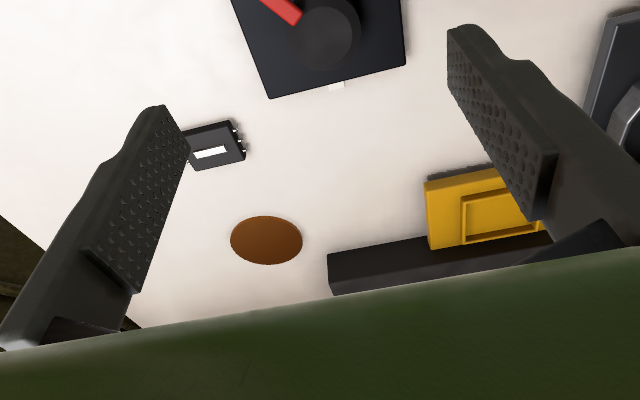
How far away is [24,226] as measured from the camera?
367 mm

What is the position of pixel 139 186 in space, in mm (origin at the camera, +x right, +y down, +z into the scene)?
(-56, -4, 115)

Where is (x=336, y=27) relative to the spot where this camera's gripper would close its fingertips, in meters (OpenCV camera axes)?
(0.015, -0.061, 0.077)

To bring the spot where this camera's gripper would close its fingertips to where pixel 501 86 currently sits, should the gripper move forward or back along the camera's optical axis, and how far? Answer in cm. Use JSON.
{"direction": "back", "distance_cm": 4.5}

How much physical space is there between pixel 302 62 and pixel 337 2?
0.041m

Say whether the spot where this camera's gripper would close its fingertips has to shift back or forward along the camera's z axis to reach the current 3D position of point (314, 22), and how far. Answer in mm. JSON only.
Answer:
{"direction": "forward", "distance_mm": 75}

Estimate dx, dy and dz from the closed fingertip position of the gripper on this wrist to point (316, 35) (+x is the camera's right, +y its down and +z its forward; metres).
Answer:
(0.003, -0.058, 0.080)

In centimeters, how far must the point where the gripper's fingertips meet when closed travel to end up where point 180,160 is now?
5.4

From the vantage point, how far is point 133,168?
0.375 ft

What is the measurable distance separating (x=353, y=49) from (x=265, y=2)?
0.059 meters

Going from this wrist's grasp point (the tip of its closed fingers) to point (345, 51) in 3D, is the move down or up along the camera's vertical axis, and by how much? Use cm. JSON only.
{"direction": "up", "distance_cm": 5.1}

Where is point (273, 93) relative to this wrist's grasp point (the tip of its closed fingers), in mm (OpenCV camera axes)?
(-28, -36, 124)

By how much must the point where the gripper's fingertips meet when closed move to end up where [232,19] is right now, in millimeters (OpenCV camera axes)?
(-51, -77, 100)

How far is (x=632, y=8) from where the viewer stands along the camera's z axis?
246 mm

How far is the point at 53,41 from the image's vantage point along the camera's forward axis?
0.246 metres

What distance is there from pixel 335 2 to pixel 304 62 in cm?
3.9

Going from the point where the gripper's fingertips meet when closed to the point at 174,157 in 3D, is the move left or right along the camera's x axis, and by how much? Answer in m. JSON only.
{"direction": "left", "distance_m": 0.049}

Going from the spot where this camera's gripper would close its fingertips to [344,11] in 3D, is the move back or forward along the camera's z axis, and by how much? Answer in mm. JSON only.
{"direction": "forward", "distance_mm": 72}

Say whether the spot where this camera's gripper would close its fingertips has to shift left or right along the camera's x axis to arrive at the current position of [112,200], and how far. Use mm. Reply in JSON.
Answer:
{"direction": "left", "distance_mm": 52}

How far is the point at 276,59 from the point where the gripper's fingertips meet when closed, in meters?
0.123
